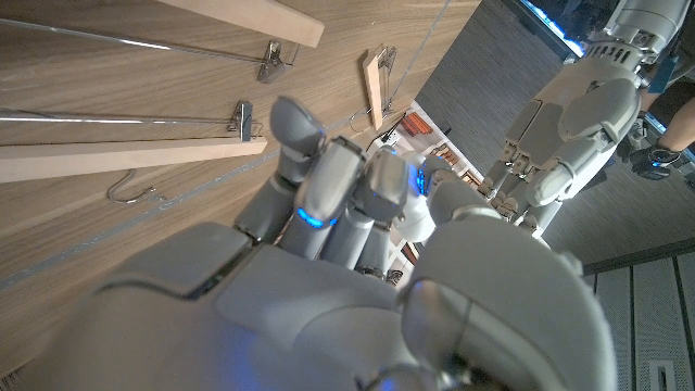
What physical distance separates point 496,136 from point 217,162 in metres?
1.983

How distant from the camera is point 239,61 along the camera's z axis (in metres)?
0.275

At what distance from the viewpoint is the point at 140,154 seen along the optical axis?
0.260 metres

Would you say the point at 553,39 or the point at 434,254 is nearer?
the point at 434,254

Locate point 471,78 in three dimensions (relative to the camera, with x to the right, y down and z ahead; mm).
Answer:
(871, -840, 1757)

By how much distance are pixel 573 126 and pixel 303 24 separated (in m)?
0.284

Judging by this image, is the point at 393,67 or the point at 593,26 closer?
the point at 593,26

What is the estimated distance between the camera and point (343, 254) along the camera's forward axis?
102mm

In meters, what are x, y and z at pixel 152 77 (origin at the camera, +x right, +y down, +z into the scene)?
(-0.186, -0.109, 0.225)

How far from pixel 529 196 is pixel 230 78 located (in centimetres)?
32.2

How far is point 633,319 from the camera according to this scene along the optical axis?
4.433ft

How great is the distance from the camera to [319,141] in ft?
0.281

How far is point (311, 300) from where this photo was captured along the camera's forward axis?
0.200 feet

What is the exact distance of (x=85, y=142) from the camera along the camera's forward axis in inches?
8.92

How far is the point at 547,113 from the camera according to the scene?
24.7cm

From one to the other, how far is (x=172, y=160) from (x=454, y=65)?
1.993 m

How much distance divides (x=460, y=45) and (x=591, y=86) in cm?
185.5

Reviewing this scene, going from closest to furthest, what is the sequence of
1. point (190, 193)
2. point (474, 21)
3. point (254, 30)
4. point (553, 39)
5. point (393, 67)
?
point (254, 30)
point (190, 193)
point (393, 67)
point (553, 39)
point (474, 21)

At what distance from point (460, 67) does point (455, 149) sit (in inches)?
39.46

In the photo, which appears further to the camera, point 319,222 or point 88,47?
point 88,47

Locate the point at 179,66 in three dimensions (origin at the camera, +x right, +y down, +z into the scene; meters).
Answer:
(-0.168, -0.123, 0.235)

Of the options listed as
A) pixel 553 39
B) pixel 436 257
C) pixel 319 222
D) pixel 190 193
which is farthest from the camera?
pixel 553 39

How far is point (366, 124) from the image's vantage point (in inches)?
28.27
